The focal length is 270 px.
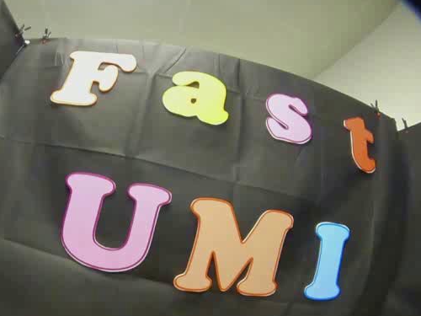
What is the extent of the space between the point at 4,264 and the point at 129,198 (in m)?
0.422

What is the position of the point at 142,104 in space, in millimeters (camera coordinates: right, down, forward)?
(-221, -214, 893)

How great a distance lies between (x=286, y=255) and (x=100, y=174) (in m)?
0.648

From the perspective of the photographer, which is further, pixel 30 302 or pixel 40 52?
pixel 40 52

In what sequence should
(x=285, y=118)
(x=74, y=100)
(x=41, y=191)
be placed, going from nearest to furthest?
(x=41, y=191) < (x=74, y=100) < (x=285, y=118)

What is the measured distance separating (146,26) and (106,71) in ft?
1.470

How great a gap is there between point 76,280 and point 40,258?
12.5 cm

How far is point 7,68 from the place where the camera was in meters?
0.856

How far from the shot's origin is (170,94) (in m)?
0.942

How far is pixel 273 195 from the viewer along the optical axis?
2.762 feet

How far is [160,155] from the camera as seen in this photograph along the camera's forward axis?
0.808 m

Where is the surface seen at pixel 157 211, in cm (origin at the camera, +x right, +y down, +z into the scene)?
(-14.4, 16.7, 71.8)

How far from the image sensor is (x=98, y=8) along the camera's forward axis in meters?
1.042

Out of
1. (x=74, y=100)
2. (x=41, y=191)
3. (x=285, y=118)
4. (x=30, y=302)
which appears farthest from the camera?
(x=285, y=118)

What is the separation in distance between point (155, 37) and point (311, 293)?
1.373 m

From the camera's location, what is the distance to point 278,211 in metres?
0.825

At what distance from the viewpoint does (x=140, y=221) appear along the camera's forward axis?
0.691m

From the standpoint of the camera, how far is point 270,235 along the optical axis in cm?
79.0

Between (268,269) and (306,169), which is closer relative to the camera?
(268,269)

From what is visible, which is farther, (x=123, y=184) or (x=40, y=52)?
(x=40, y=52)

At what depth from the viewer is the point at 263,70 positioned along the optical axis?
1.128 m

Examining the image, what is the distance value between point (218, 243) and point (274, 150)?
1.333 feet

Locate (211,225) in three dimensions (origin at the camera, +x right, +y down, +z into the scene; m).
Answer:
(0.008, 0.212, 0.744)
